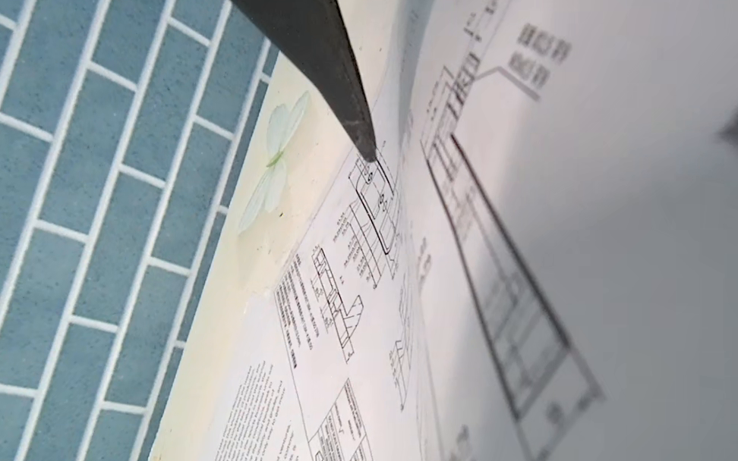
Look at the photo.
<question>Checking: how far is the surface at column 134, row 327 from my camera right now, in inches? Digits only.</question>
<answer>19.0</answer>
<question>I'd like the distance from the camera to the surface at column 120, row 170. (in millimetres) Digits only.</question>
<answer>479</answer>
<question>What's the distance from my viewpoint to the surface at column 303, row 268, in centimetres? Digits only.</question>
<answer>29.2</answer>
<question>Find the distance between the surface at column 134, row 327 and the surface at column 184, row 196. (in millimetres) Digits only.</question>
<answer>119</answer>
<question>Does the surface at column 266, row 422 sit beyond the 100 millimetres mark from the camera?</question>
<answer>Yep.</answer>
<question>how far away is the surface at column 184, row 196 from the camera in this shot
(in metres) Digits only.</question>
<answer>0.503</answer>
